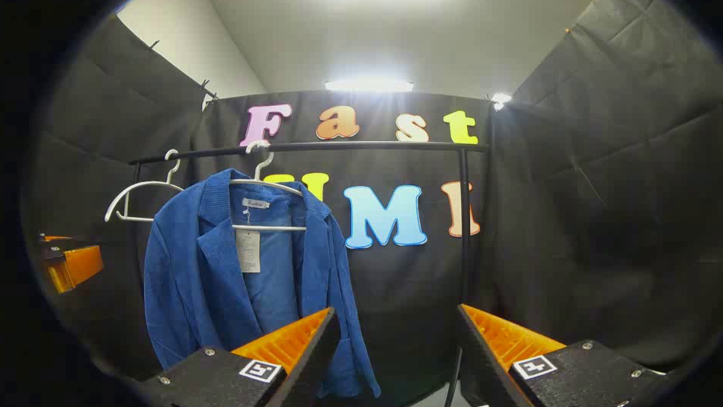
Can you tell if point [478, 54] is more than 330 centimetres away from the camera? No
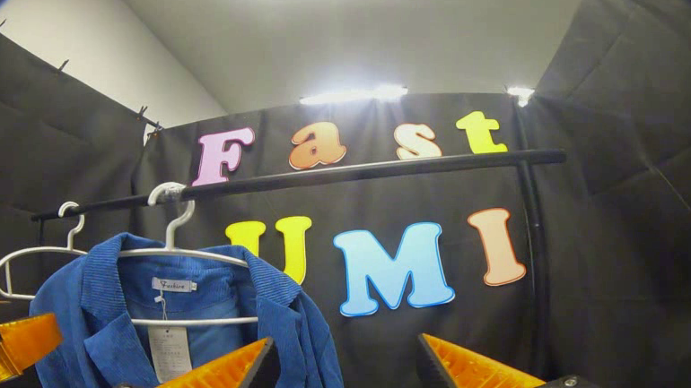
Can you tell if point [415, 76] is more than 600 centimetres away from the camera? No
